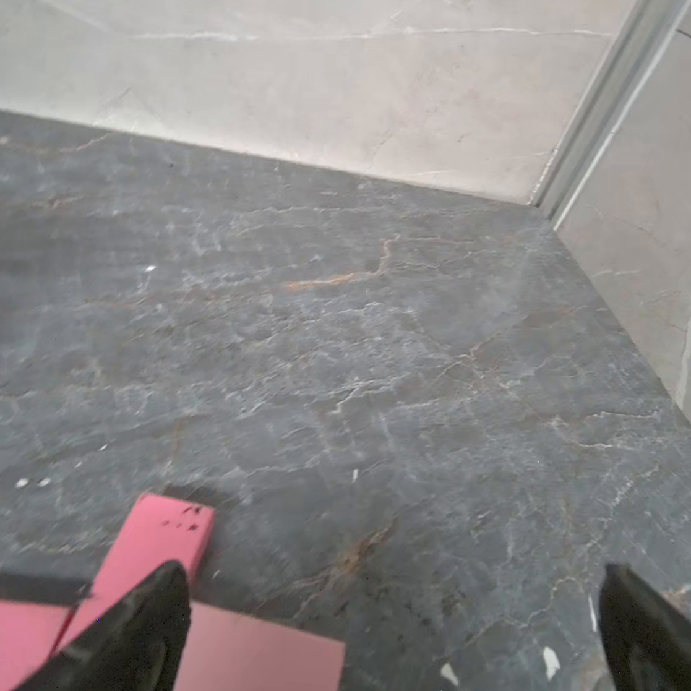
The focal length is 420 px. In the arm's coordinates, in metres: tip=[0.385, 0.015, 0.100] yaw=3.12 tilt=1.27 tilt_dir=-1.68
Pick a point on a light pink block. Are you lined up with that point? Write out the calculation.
Light pink block: pixel (169, 536)
Spot straight below the gripper: (344, 658)
Gap right in the image ≈ -0.070 m
Gap up in the image ≈ 0.032 m
Image right, in the arm's axes = (cos(yaw), sin(yaw)) = (cos(3.12), sin(3.12)) = (-1.000, 0.022)
Image up, in the arm's axes = (-sin(yaw), cos(yaw)) = (-0.022, -1.000)
Move = gap right * image right + gap up * image up = -0.070 * (-1.000, 0.022) + 0.032 * (-0.022, -1.000) = (0.069, -0.034) m
Target = tip + move = (0.385, 0.015) + (0.069, -0.034) = (0.454, -0.019) m
Distance to move = sqrt(0.069^2 + (-0.034)^2) = 0.077 m
Lined up (within 0.02 m)? 0.077 >= 0.02, so no
